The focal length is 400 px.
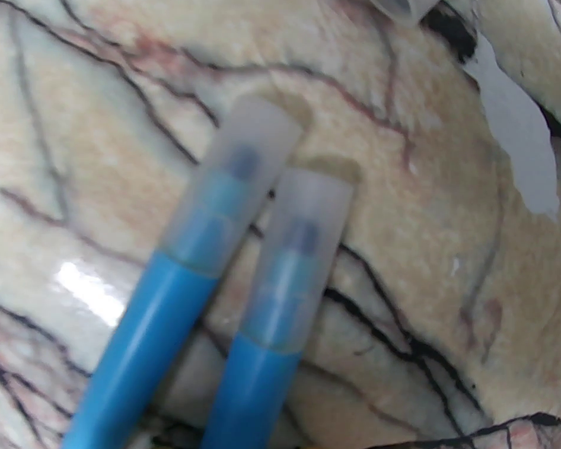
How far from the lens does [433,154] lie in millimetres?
88

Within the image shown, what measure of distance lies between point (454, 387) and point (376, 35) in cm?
9.2

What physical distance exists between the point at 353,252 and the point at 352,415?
0.139ft

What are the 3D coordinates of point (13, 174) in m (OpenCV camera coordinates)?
(-0.068, -0.014, 0.084)

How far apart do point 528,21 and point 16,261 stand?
6.27 inches

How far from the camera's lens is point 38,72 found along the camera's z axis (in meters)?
0.08

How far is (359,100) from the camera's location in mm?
87

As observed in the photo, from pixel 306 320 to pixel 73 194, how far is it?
0.200 feet

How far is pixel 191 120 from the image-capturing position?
8.5cm

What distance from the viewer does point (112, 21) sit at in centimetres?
8.3

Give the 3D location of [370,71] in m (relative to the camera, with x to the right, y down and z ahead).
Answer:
(0.022, -0.035, 0.086)

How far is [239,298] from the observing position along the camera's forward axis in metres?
0.09

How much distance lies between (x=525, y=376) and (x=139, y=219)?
4.55 inches

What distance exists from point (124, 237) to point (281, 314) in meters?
0.04

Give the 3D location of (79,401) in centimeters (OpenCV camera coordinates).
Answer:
(-4.9, 4.4, 8.2)

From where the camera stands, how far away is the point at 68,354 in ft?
0.29

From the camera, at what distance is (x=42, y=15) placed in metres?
0.08

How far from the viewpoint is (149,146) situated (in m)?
0.09
